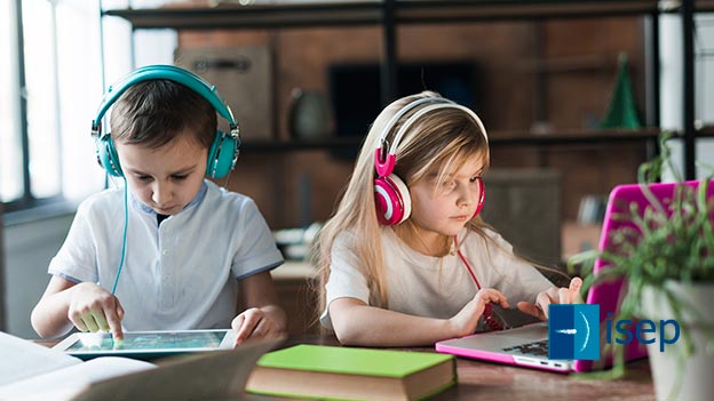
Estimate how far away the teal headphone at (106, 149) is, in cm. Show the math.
Edges: (91, 124), (239, 124)
True size parallel to the image plane ≈ 24.0 cm
Size in pixels = 239 - 91 = 148 px
Focal length ≈ 850 px
Depth = focal length · true size / size in pixels = 850 · 24.0 / 148 = 137.8 cm
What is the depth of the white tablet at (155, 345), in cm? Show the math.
Edges: (53, 347), (234, 344)
True size parallel to the image plane ≈ 23.9 cm
Size in pixels = √((234 - 53)² + (347 - 344)²) = 181 px
Depth = focal length · true size / size in pixels = 850 · 23.9 / 181 = 112.2 cm
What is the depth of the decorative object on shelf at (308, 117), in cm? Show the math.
Edges: (310, 90), (310, 140)
True size parallel to the image plane ≈ 16.1 cm
Size in pixels = 140 - 90 = 50 px
Depth = focal length · true size / size in pixels = 850 · 16.1 / 50 = 273.7 cm
